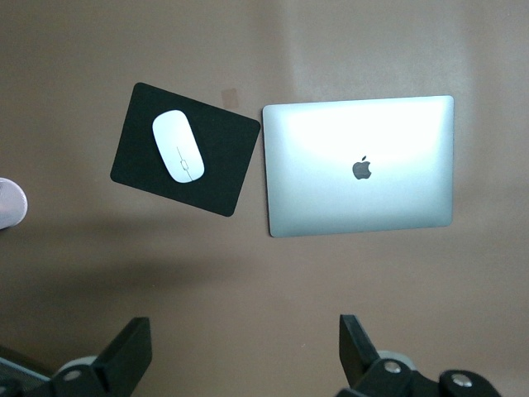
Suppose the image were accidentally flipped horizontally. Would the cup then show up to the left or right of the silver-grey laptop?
Right
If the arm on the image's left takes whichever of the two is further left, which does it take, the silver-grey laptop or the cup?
The cup
